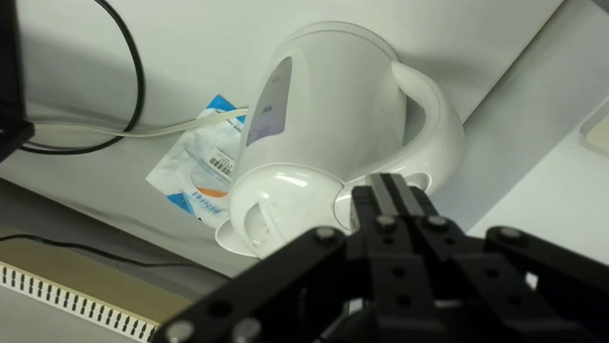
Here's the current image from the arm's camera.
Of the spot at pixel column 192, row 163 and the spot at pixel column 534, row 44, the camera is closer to the spot at pixel column 534, row 44.
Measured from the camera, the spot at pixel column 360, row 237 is 13.1 cm away.
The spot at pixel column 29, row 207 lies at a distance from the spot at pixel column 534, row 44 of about 71.8 cm.
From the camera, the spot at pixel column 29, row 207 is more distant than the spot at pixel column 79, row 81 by 9.2 cm.
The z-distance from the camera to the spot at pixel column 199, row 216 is 64.9 cm.
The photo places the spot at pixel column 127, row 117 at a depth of 58.7 cm.
